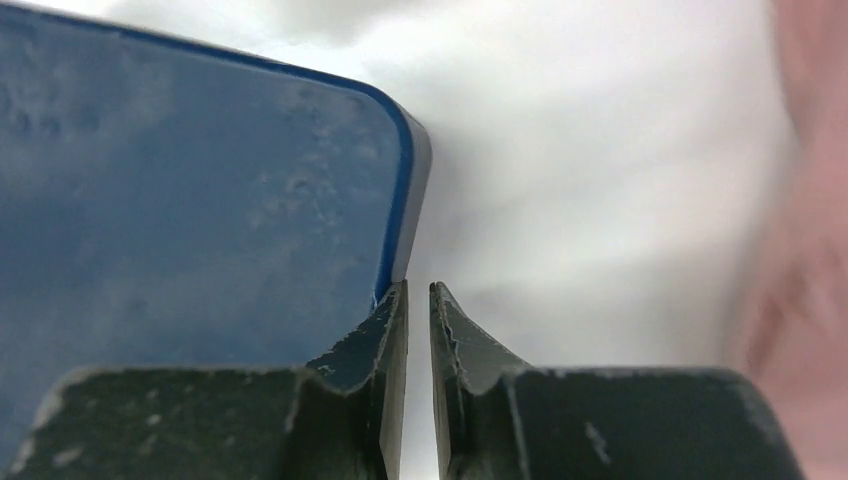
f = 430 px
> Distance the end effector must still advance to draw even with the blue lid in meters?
0.027 metres.
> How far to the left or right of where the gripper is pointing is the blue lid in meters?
0.067 metres to the left.
